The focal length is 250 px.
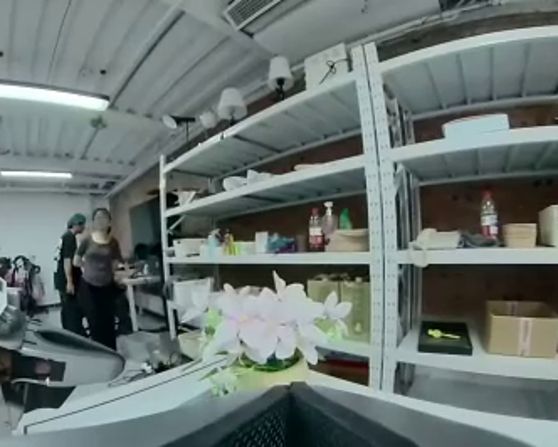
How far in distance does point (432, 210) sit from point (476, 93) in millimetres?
727

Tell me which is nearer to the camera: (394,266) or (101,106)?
(394,266)

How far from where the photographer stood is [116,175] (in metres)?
4.66

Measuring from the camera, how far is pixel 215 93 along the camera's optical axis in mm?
2862

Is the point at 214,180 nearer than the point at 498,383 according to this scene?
No

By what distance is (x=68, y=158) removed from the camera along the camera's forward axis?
391.8 cm

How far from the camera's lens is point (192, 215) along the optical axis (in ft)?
8.13

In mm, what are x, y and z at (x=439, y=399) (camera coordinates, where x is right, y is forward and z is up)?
(975, 1145, -1031)

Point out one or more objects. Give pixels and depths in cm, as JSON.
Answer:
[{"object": "flowers", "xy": [268, 323], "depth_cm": 27.1}]

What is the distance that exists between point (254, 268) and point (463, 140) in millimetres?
1953

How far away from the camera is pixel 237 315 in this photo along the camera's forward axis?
27.3 cm

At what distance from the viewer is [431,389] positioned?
1.23 metres

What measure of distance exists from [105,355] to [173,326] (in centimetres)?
234.0

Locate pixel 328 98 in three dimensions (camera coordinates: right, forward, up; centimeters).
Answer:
(25.7, 130.4, 67.3)

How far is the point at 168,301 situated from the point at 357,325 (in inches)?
68.98

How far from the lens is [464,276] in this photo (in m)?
1.28

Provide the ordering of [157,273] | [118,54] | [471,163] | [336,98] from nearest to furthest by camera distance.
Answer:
1. [471,163]
2. [336,98]
3. [118,54]
4. [157,273]

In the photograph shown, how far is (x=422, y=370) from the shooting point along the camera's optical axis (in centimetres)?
132.9
